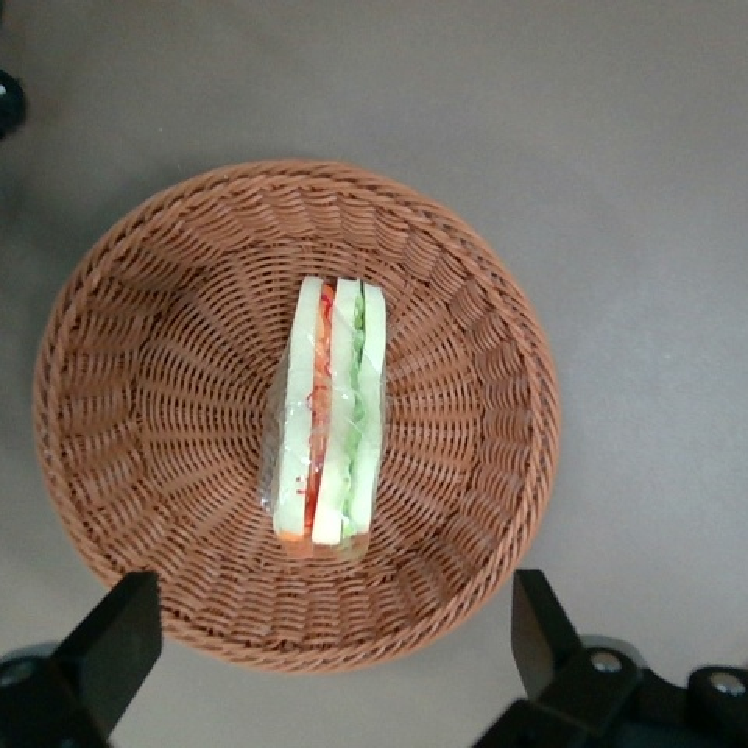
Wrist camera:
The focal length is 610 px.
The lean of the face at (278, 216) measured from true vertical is 39°.
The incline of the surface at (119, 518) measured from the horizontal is 55°.
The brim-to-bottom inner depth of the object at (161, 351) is 2 inches.
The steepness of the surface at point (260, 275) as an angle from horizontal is 13°.
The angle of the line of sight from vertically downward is 9°.
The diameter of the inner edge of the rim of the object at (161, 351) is 11 inches.
